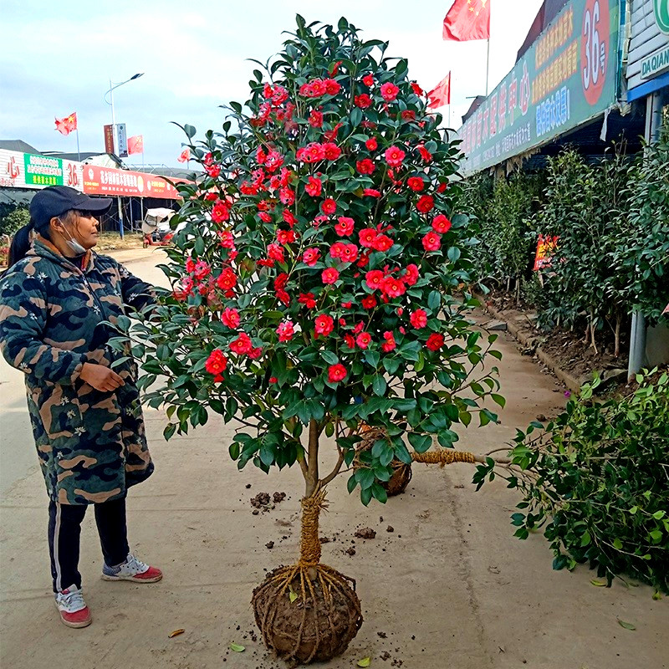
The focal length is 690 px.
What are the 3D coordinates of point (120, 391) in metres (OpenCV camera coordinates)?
(-0.86, 0.23, 2.77)

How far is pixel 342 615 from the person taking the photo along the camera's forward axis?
2430 mm

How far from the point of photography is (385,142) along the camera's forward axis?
2094 millimetres

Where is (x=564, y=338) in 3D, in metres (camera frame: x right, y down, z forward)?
(2.47, 0.04, 7.42)

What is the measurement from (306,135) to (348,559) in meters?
1.99

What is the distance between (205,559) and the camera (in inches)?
128

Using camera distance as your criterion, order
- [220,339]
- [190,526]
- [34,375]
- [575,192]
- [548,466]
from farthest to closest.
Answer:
[575,192] > [190,526] > [548,466] > [34,375] > [220,339]

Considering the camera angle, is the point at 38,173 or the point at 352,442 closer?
the point at 352,442

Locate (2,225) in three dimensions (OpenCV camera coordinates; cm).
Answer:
(-1055, -347, 2200)

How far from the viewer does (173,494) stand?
13.3 feet

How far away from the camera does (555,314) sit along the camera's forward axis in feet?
23.2

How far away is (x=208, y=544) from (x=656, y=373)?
3739 mm

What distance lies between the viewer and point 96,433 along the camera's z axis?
8.72 ft

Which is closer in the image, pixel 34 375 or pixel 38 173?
pixel 34 375

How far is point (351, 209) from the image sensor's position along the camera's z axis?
2.12 meters

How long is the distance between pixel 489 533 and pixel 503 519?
198 mm

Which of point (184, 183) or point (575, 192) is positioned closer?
point (184, 183)

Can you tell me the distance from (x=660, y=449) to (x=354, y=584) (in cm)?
138

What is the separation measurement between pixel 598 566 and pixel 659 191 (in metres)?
2.40

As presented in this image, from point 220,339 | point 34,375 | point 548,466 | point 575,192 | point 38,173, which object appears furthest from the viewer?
point 38,173

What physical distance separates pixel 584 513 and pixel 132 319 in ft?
6.55

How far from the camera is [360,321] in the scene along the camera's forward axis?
2016 mm

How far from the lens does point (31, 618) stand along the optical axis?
279 cm
